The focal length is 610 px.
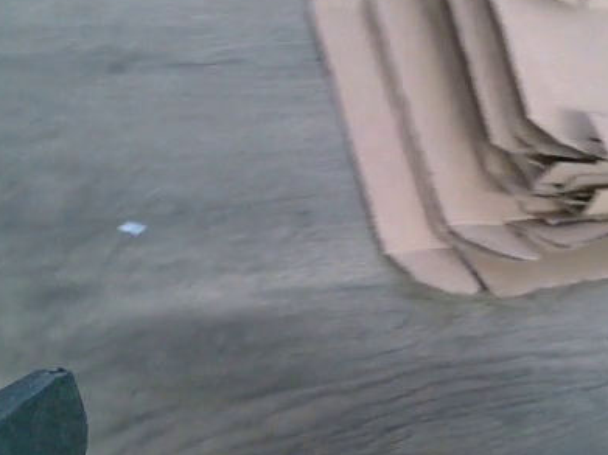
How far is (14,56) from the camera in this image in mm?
474

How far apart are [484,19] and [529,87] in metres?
0.088

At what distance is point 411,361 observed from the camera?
42.7 centimetres

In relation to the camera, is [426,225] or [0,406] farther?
[426,225]

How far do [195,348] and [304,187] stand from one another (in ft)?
0.480

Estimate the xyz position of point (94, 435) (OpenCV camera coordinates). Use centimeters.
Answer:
(-11.9, 11.9, 36.9)

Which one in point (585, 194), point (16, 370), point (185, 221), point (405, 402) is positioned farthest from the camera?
point (585, 194)

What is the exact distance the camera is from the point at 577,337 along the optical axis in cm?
46.1

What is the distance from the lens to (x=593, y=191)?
470mm

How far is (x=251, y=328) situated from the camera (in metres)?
0.415

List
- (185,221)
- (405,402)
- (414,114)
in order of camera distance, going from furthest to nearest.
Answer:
(414,114) > (185,221) > (405,402)

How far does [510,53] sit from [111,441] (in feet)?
1.378

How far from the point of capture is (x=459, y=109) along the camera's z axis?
1.724 feet

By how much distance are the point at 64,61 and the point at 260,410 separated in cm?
30.4

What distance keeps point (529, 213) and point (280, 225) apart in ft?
0.678

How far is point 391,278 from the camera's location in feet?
1.485

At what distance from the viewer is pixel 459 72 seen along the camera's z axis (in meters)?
0.535

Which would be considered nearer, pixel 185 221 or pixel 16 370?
pixel 16 370

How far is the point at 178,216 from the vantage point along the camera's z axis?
0.441 metres

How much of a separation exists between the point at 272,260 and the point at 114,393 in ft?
0.434

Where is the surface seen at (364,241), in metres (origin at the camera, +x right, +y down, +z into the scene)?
(0.046, 0.010, 0.462)

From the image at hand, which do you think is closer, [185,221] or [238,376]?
[238,376]

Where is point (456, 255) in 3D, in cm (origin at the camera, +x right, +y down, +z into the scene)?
(11.8, 2.1, 46.5)
